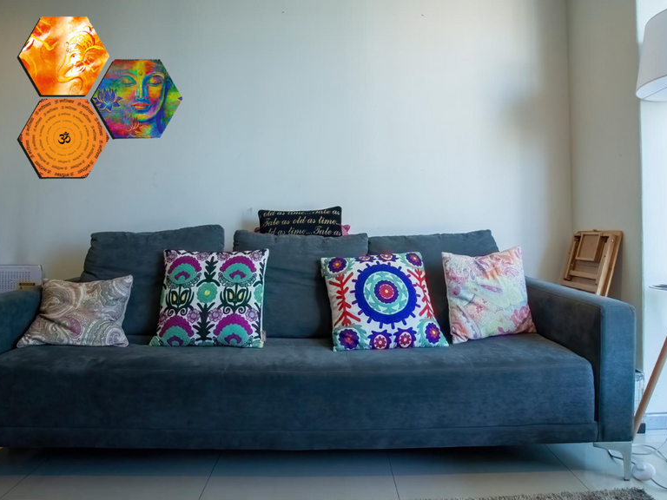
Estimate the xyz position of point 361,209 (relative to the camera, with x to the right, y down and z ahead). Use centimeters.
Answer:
(16, -23, 267)

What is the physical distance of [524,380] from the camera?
62.1 inches

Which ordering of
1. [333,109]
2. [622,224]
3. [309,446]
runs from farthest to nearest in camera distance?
[333,109] > [622,224] > [309,446]

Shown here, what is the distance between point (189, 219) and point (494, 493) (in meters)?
2.03

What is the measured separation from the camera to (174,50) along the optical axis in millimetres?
2699

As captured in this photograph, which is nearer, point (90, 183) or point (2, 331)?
point (2, 331)

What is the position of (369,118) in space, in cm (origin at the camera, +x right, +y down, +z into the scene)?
(21, -75, 266)

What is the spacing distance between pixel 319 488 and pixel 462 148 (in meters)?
1.90

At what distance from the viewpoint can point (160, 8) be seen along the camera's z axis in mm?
2708

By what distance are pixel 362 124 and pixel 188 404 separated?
1.73 meters

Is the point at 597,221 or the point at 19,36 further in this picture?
the point at 19,36

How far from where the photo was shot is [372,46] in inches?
104

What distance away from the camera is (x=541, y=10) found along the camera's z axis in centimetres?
264

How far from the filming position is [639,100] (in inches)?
79.6

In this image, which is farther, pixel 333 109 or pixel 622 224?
pixel 333 109

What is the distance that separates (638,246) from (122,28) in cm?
291

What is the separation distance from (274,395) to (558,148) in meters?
2.10

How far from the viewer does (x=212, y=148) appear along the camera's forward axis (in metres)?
2.69

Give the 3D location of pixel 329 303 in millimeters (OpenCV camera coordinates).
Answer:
(-15, 242, 2143)

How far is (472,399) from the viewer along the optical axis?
5.18ft

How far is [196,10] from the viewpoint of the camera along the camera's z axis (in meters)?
2.69

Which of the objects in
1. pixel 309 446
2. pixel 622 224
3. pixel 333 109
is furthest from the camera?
pixel 333 109

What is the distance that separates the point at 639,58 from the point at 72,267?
307 cm
